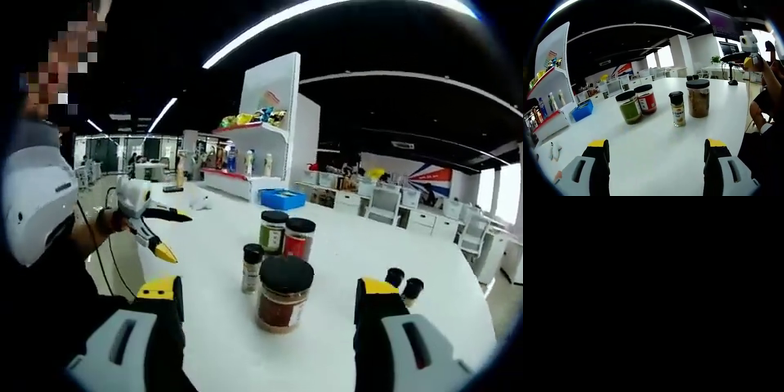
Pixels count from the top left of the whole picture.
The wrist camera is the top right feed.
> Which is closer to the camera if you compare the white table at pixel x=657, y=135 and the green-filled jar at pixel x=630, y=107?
the white table
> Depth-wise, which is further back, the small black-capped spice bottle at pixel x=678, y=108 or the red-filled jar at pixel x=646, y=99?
the red-filled jar
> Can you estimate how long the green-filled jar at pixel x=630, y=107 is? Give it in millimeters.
126 millimeters
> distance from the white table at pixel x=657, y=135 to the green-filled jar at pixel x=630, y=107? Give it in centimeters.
14.5 centimeters
